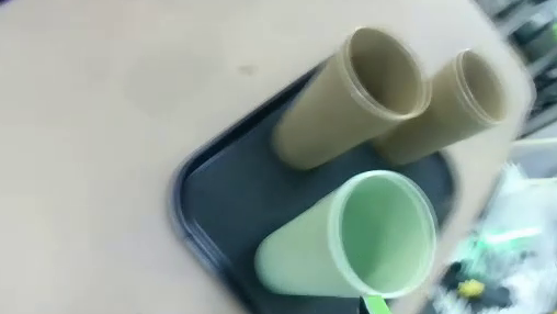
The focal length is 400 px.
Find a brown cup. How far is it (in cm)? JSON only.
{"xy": [384, 74], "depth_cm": 35.0}
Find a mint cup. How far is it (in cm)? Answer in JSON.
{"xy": [364, 242], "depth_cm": 33.5}
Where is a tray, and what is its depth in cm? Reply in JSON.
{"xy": [235, 192], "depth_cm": 39.5}
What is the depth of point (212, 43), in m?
0.43
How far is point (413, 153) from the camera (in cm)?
44.5
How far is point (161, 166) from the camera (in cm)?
37.5
